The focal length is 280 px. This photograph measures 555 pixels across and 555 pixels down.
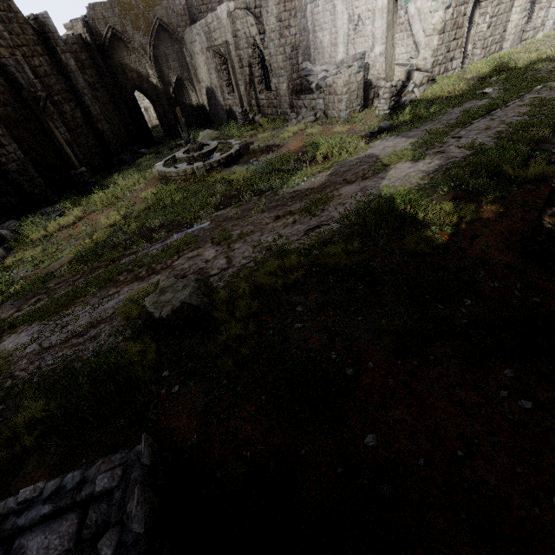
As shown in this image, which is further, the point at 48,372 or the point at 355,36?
the point at 355,36

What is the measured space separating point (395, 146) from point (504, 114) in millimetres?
4067

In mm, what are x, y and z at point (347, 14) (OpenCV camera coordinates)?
(6560, -24733, 26078)

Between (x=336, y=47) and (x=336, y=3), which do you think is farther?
(x=336, y=47)

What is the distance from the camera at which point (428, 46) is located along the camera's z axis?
50.7ft

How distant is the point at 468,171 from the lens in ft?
23.7

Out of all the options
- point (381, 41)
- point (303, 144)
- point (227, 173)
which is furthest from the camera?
point (381, 41)

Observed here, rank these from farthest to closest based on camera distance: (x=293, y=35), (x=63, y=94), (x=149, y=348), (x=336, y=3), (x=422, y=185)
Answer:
1. (x=336, y=3)
2. (x=63, y=94)
3. (x=293, y=35)
4. (x=422, y=185)
5. (x=149, y=348)

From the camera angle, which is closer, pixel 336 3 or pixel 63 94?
pixel 63 94

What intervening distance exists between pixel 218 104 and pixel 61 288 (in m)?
23.5

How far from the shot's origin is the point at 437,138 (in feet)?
30.9

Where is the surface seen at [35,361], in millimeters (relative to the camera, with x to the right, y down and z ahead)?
(-4692, 1626, 5391)

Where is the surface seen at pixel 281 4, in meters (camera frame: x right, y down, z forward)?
(0.20, -13.98, 14.23)

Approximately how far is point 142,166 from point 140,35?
555 inches

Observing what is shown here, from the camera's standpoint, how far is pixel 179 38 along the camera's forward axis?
2450 centimetres

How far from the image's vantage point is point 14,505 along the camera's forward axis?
108 inches

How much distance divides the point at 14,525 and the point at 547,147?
40.8 feet

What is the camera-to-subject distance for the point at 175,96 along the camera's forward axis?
2644cm

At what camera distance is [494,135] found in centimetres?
848

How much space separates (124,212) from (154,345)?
7.58 metres

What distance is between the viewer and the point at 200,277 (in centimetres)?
612

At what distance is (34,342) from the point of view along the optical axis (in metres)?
5.83

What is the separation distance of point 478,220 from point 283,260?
4.17 meters
